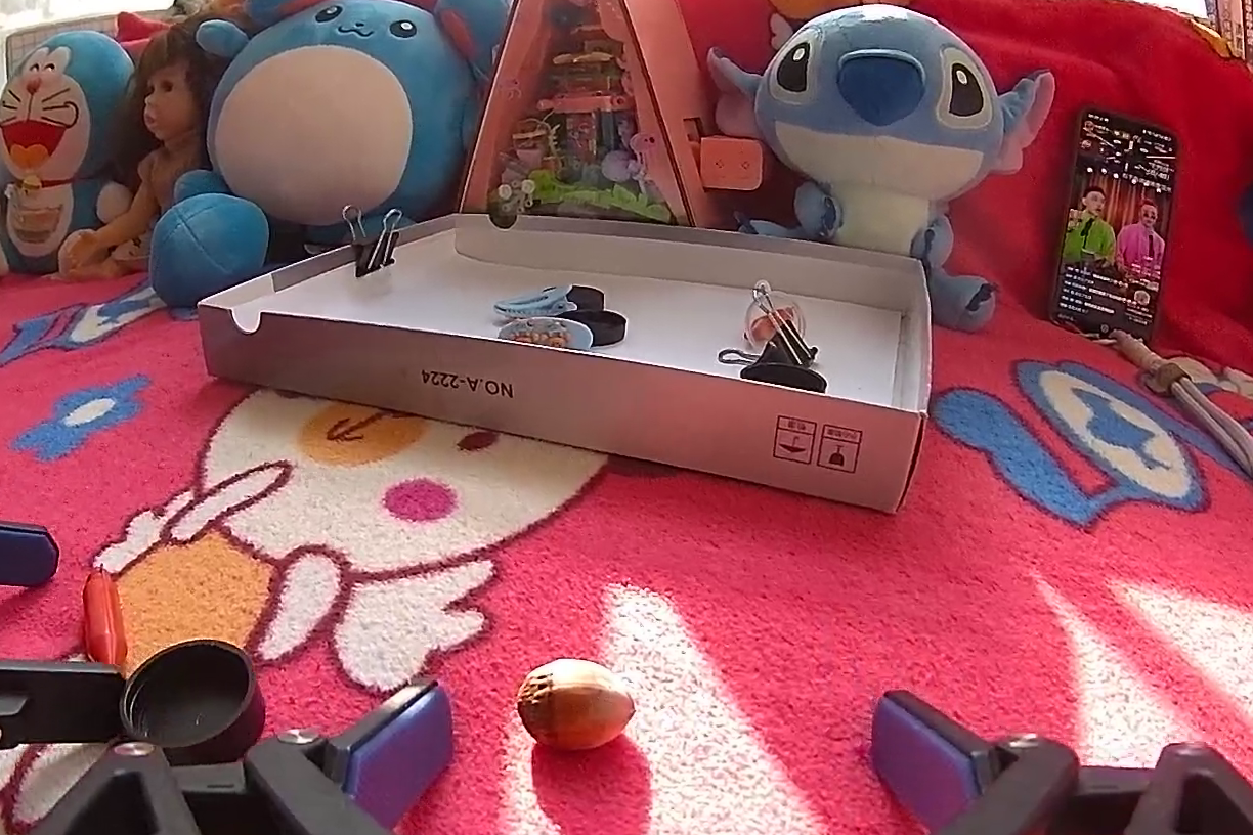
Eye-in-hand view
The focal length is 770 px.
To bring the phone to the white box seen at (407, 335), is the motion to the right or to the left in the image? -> left
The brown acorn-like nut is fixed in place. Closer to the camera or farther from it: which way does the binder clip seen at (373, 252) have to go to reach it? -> closer
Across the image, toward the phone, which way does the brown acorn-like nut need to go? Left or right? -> right
